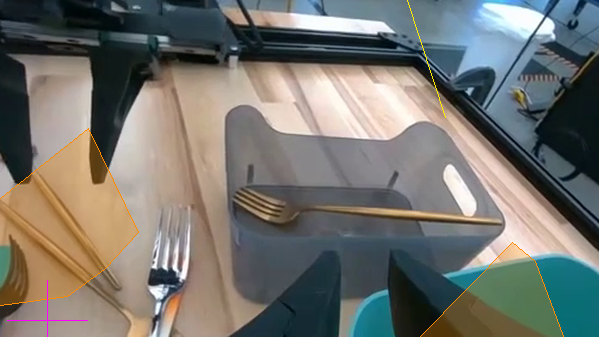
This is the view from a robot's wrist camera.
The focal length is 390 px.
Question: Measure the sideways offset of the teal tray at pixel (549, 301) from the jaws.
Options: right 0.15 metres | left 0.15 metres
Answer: right 0.15 metres

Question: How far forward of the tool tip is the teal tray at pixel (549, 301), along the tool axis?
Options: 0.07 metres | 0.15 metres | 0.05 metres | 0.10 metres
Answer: 0.15 metres

